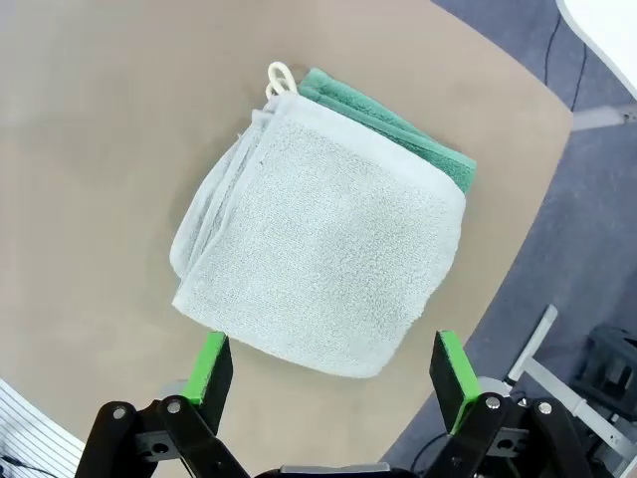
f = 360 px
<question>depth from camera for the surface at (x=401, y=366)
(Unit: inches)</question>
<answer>12.9 inches.</answer>
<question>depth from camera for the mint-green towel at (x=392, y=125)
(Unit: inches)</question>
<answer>11.5 inches.</answer>
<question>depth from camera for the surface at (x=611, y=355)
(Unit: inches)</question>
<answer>49.6 inches.</answer>
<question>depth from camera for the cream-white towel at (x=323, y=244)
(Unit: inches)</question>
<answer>9.6 inches.</answer>
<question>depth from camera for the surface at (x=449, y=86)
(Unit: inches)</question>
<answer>11.6 inches.</answer>
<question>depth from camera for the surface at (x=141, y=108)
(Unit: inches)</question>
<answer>11.1 inches.</answer>
